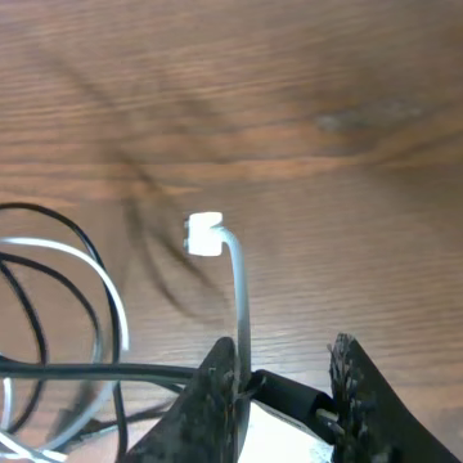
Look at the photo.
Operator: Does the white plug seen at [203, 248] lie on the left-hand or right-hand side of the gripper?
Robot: Left, that's it.
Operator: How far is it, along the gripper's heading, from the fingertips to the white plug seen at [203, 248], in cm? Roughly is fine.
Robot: Approx. 22 cm.
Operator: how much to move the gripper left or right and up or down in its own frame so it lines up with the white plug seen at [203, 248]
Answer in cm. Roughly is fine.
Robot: You'd move 6 cm to the left and 8 cm down.
